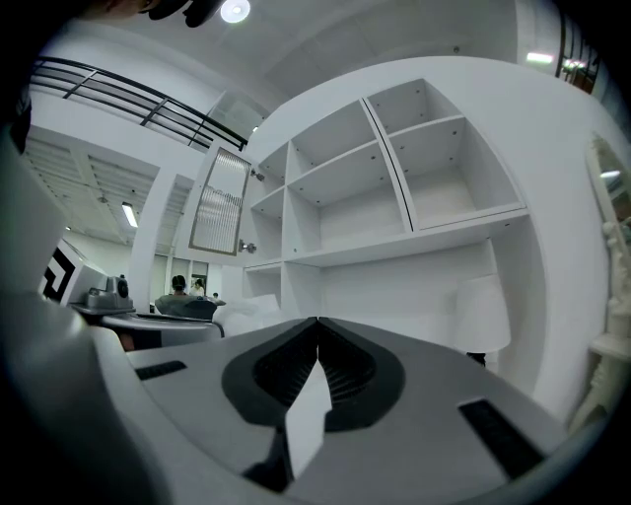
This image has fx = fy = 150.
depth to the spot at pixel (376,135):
16 inches.
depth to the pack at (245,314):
5 inches.
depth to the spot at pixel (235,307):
5 inches.
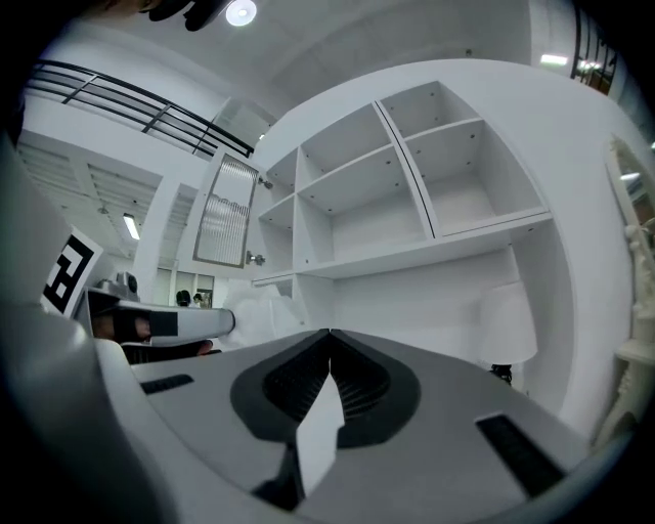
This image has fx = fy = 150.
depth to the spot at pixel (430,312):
18 inches.
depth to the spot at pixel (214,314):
5 inches.
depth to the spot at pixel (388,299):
22 inches.
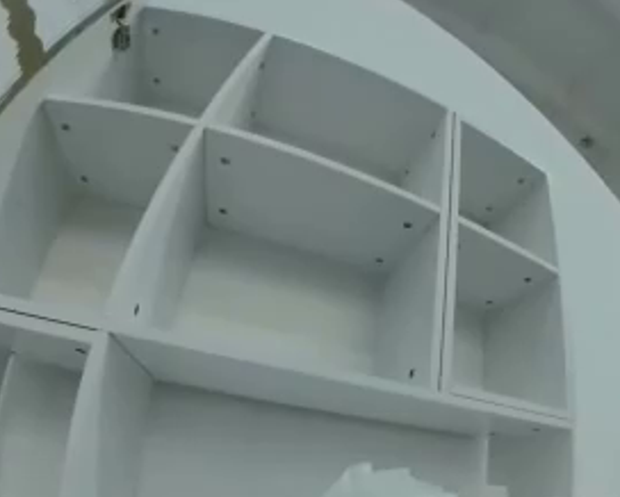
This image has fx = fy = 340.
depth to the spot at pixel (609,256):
46 inches.
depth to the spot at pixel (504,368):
25 inches.
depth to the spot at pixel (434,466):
22 inches.
